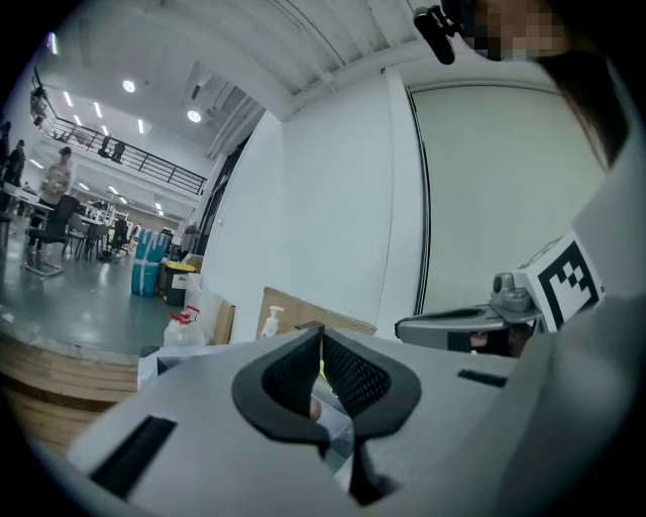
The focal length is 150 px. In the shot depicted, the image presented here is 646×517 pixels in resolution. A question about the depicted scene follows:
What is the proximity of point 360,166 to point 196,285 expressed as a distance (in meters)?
1.57

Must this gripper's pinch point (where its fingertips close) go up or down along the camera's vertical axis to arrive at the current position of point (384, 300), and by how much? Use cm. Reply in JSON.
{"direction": "down", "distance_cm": 8.0}

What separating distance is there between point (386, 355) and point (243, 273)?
1141 millimetres

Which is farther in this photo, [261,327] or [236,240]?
[236,240]

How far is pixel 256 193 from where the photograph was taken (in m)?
1.24

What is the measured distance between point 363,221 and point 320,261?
0.780ft

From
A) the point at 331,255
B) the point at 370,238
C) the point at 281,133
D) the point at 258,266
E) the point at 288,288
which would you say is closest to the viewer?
the point at 370,238

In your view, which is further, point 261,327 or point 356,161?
point 261,327

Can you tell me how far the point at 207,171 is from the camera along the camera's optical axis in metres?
4.71

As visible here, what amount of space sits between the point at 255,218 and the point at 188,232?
14.325ft

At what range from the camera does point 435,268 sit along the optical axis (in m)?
0.52

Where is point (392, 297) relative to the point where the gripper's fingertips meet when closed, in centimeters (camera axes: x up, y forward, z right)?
(-6.8, 30.9, 19.7)

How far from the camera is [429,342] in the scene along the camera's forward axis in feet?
0.37

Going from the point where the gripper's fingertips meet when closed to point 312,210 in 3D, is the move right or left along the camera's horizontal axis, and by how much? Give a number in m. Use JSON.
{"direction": "left", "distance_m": 0.061}

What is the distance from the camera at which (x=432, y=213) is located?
564mm

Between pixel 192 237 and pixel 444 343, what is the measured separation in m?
5.33

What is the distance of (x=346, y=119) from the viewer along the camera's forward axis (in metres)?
0.79

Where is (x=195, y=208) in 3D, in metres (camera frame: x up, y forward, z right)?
(1.815, 4.632, -4.825)

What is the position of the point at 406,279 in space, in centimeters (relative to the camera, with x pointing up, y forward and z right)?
(-6.6, 40.7, 24.2)

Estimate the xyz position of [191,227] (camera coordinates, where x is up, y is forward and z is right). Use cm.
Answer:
(87.0, 372.5, -397.9)

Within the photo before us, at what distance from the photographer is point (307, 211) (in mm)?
766

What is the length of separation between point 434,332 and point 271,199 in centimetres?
115.8

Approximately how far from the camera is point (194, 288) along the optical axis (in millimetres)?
1170

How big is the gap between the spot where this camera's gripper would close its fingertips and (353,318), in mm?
406

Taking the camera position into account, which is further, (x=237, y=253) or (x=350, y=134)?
(x=237, y=253)

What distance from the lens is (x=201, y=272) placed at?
185.0 centimetres

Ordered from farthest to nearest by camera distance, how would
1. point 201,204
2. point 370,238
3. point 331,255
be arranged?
point 201,204, point 331,255, point 370,238
